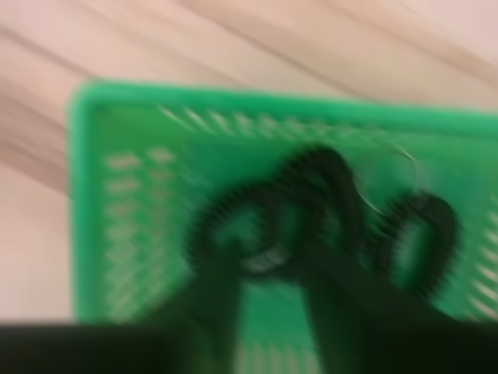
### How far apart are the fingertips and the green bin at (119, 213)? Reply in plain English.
The green bin at (119, 213) is located 1.9 inches from the end effector's fingertips.

